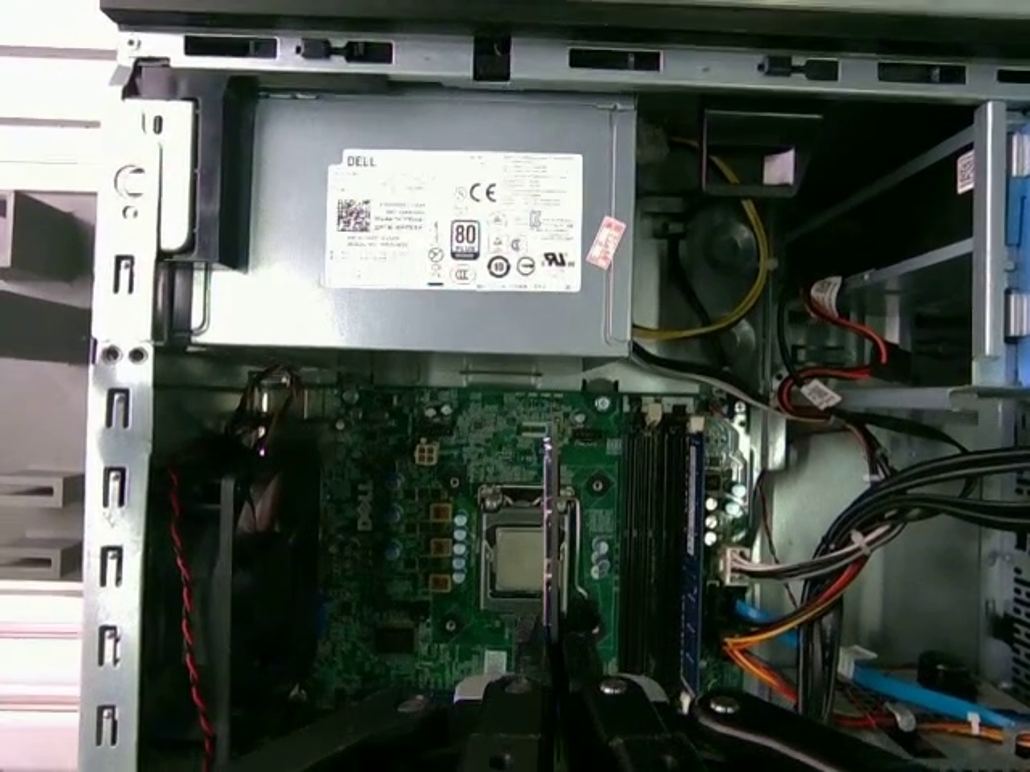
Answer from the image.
Edge to edge, the grey perforated power-supply box at <424, 221> spans 7.8 cm.
The object referred to as the grey perforated power-supply box at <424, 221> is roughly 11.5 cm long.
The grey perforated power-supply box at <424, 221> sits 19.3 cm from the camera.
